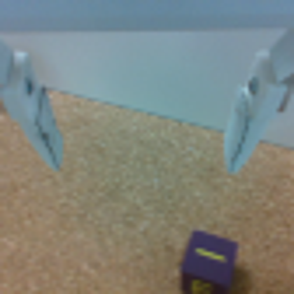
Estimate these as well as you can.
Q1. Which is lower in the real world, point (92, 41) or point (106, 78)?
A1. It's point (106, 78).

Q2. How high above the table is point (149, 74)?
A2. Its height is 1.1 in.

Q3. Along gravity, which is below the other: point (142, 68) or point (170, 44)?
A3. Point (142, 68) is lower.

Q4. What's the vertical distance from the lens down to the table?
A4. It's 11.2 in up.

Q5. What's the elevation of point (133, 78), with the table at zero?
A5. It's 0.9 in up.

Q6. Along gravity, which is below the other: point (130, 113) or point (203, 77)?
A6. Point (130, 113) is lower.

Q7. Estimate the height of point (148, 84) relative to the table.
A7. Its height is 0.8 in.

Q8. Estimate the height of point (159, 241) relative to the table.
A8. It's 0.0 in up.

